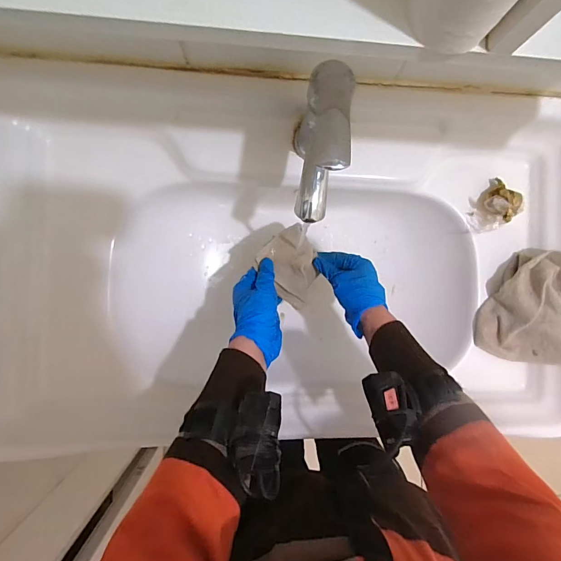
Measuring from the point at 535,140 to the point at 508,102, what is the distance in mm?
86

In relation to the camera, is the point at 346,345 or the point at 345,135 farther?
the point at 346,345

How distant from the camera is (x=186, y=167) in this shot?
1.711ft

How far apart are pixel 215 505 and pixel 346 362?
1.078 ft

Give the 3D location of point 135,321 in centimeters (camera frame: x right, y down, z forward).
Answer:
(-21.4, 6.0, 56.6)

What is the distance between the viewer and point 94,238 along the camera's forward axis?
52.3 centimetres

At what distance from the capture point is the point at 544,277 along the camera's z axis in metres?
0.493

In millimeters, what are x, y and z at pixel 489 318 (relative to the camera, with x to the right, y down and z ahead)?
(320, 57, 530)

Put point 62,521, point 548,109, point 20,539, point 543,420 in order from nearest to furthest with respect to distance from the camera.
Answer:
point 548,109
point 543,420
point 20,539
point 62,521

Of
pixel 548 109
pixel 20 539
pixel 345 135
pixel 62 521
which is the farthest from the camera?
pixel 62 521

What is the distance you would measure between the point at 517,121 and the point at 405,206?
0.640ft

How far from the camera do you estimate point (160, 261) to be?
583 mm

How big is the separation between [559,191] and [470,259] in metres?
0.160

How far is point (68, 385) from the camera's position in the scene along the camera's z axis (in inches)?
20.56

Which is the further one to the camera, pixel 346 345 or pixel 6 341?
pixel 346 345

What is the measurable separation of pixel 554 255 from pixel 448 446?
13.78 inches

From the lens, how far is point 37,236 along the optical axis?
503 mm

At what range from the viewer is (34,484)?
2.018ft

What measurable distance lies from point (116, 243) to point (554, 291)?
630mm

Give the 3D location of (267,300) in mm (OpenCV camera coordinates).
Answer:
(-15, 26, 477)

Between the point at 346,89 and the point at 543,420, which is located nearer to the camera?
the point at 346,89

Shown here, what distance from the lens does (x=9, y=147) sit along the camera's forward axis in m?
0.488

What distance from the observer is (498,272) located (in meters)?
0.539
